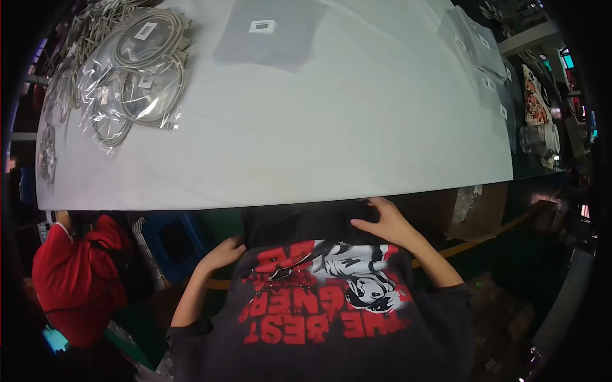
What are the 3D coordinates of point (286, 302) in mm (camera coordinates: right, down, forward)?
(-23, 150, 222)

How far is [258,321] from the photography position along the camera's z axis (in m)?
0.198

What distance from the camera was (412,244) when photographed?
292 millimetres

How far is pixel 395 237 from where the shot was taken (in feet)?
0.986

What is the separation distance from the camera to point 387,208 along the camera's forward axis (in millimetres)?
307

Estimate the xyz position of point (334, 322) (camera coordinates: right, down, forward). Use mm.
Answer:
(37, 164, 193)

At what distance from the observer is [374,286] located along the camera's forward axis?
0.801 ft

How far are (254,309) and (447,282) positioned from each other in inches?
12.94

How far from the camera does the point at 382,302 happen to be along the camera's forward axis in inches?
8.49

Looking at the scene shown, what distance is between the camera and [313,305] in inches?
8.55

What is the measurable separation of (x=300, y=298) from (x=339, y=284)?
0.061 m

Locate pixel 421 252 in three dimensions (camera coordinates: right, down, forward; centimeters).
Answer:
(20.5, 11.4, 28.3)

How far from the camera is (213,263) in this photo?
33.8cm

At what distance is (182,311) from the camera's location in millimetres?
270

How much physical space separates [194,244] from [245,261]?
2.117 ft

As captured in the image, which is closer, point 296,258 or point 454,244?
point 296,258

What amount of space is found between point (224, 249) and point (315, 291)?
222 mm

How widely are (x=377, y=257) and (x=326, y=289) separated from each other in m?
0.132

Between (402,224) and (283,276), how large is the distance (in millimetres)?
224
